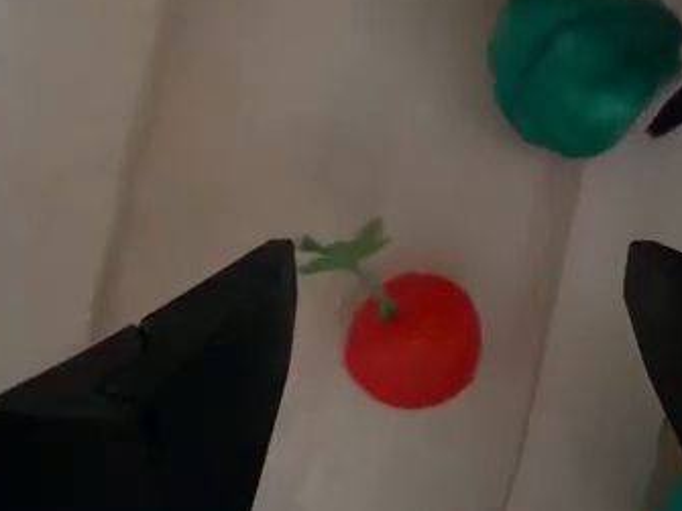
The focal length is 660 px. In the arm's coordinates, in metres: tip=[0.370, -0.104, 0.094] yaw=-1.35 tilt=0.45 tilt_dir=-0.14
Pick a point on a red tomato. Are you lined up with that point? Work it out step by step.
Red tomato: at (414, 336)
Where the gripper would land: (385, 246)
Offset right in the image ≈ 0.004 m
Offset up in the image ≈ -0.022 m
Image right, in the arm's axes = (cos(yaw), sin(yaw)) = (cos(-1.35), sin(-1.35)) = (0.219, -0.976)
Image up, in the arm's axes = (-sin(yaw), cos(yaw)) = (0.976, 0.219)
Move = offset right * image right + offset up * image up = 0.004 * (0.219, -0.976) + (-0.022) * (0.976, 0.219) = (-0.021, -0.009) m
New position = tip + move = (0.370, -0.104) + (-0.021, -0.009) = (0.349, -0.113) m
Length of the move = sqrt((-0.021)^2 + (-0.009)^2) = 0.023 m
Lined up (within 0.02 m)? 0.023 >= 0.02, so no
